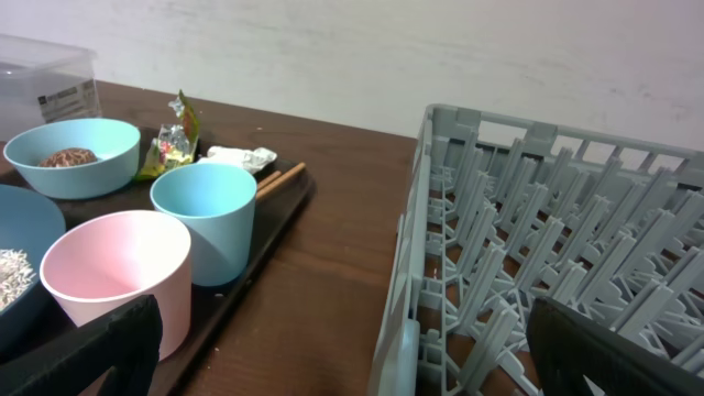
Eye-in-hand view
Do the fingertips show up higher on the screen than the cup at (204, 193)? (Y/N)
N
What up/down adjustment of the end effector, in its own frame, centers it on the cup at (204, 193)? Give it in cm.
5.4 down
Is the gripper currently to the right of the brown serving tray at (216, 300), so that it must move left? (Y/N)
Y
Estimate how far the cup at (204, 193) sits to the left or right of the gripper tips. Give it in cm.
12.6 left
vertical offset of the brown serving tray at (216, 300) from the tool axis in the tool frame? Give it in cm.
12.4 down
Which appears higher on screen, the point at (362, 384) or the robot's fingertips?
the robot's fingertips
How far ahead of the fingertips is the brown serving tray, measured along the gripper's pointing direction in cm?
15.3
